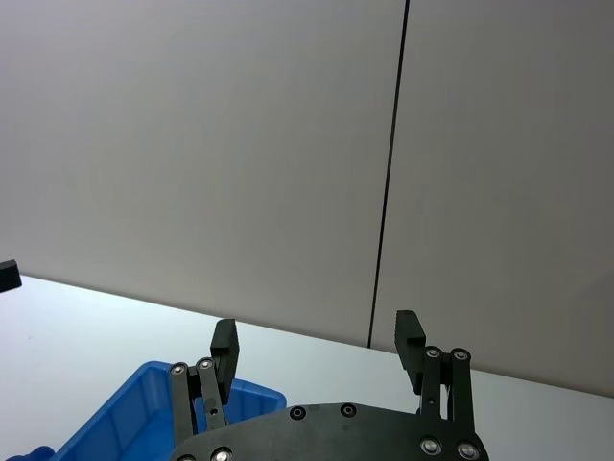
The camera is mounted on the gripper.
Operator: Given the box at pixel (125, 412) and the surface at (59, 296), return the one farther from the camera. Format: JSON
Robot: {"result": "surface at (59, 296)"}
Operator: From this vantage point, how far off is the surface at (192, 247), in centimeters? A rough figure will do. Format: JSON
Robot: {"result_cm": 61}
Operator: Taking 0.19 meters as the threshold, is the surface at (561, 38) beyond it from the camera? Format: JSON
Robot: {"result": true}
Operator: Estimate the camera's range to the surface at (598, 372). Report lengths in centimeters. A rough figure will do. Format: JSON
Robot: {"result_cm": 49}
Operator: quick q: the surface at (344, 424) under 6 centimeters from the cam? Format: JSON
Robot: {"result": false}
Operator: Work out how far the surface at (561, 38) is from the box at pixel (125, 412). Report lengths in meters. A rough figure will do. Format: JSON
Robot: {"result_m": 0.60}
